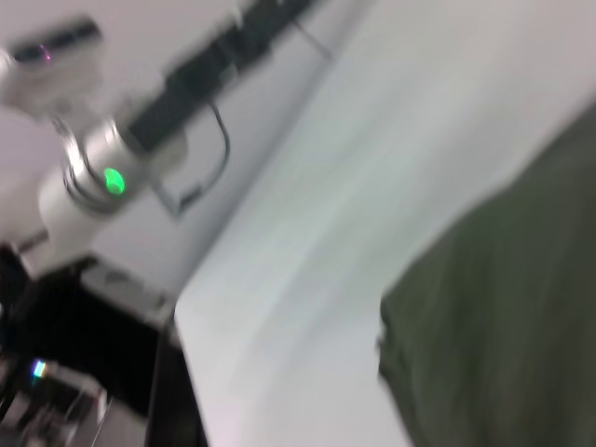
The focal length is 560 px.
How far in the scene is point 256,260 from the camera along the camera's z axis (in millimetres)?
643

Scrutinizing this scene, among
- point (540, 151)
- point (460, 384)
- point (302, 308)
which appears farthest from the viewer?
point (302, 308)

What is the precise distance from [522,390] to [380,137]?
33.1 cm

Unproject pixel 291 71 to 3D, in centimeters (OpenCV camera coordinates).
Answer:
(-1.8, -22.2, 80.6)

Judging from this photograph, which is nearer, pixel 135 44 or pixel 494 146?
pixel 494 146

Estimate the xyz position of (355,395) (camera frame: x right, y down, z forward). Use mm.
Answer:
(33, 109, 365)

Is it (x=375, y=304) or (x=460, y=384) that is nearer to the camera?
(x=460, y=384)

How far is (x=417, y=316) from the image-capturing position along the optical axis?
1.126 feet

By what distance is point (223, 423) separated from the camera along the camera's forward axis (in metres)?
0.493

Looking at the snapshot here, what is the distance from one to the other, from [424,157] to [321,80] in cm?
39.7

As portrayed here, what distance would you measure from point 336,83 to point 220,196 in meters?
0.232

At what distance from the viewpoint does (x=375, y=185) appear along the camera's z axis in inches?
19.76

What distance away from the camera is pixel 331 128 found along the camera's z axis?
67.7 cm

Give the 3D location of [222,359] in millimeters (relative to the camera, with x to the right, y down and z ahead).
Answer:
(-82, 134, 569)

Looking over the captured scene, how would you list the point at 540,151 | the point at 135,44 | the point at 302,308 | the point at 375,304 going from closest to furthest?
the point at 540,151
the point at 375,304
the point at 302,308
the point at 135,44

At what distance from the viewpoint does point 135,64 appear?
74.6 cm

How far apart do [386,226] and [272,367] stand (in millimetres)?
153

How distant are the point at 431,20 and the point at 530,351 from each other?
1.401 feet

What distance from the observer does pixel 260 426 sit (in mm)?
442

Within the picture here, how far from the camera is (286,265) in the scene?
56.6 centimetres

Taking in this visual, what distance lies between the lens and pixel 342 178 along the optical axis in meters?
0.571

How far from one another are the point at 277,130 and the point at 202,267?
0.225 metres

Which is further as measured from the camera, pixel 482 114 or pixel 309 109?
pixel 309 109
